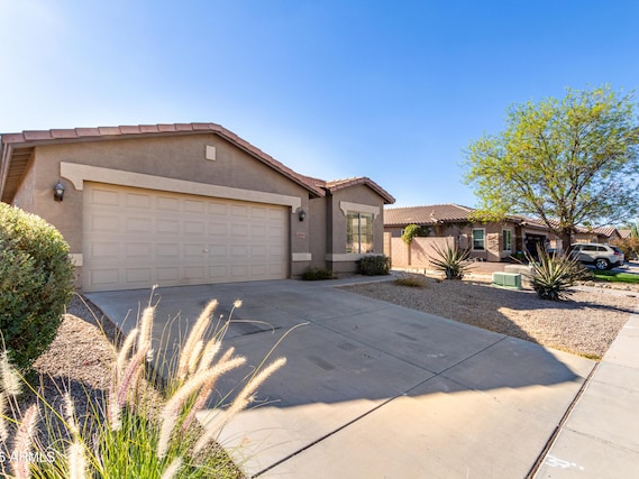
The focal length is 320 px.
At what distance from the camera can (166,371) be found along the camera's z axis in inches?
151

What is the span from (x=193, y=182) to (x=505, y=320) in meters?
9.13

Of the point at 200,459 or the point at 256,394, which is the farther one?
the point at 256,394

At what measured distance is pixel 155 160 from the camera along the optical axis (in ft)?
29.1

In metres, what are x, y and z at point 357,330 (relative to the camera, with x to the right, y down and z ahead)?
(0.72, 1.67, 5.78)

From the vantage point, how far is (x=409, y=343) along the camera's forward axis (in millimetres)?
5219

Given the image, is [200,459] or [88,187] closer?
[200,459]

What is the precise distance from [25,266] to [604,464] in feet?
17.0

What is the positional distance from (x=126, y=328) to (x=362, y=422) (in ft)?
13.6

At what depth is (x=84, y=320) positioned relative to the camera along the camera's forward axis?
5643mm

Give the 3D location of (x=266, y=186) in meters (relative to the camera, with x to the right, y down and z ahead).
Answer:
(-1.80, -1.84, 11.07)

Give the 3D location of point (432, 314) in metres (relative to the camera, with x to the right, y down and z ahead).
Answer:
(2.67, 1.76, 7.24)

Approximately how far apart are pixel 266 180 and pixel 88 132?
16.4ft

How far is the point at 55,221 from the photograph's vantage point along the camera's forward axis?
291 inches

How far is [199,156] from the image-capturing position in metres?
9.70

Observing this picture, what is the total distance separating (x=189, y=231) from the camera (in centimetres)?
950

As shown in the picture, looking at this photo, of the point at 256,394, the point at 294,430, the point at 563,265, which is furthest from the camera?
the point at 563,265

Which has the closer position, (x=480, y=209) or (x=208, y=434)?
(x=208, y=434)

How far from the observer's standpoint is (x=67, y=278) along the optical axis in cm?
339

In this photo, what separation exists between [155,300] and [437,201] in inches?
1047

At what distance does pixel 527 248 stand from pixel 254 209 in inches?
1042

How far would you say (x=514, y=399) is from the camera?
354 centimetres

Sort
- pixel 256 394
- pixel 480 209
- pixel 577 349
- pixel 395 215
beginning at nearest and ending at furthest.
pixel 256 394 → pixel 577 349 → pixel 480 209 → pixel 395 215
